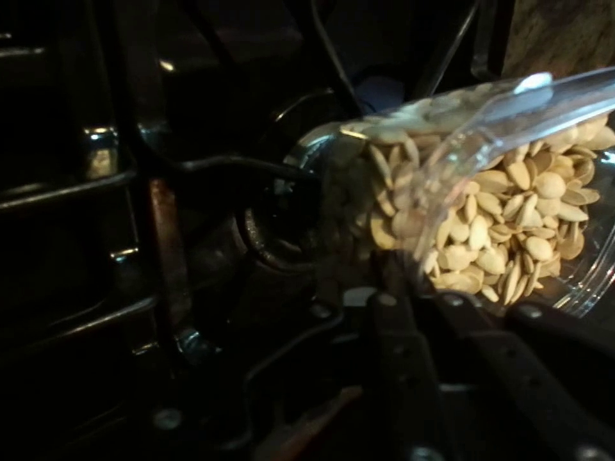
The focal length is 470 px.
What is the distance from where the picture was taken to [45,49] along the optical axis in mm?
152

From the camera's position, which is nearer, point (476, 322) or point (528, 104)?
point (476, 322)

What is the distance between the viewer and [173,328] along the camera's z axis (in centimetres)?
21.6

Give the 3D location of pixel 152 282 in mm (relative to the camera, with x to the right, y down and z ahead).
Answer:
(-65, 22, 195)

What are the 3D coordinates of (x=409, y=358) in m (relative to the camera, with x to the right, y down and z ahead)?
(0.020, 0.026, 0.095)

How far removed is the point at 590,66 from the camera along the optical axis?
0.456 meters

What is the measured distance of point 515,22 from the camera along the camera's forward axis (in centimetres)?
34.9

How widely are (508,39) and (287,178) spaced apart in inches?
9.58

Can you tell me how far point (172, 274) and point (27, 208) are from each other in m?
0.075

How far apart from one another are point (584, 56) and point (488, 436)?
18.33 inches

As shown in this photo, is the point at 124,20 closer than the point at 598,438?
No

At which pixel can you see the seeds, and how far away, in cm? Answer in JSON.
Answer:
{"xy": [505, 224], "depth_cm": 21.9}

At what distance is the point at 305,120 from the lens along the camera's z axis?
0.250 m

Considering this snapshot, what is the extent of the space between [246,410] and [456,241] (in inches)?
5.55

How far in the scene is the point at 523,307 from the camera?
12.2 cm

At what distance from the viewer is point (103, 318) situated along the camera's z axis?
0.567ft

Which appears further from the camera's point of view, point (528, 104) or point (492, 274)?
point (492, 274)

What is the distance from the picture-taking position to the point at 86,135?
6.54 inches
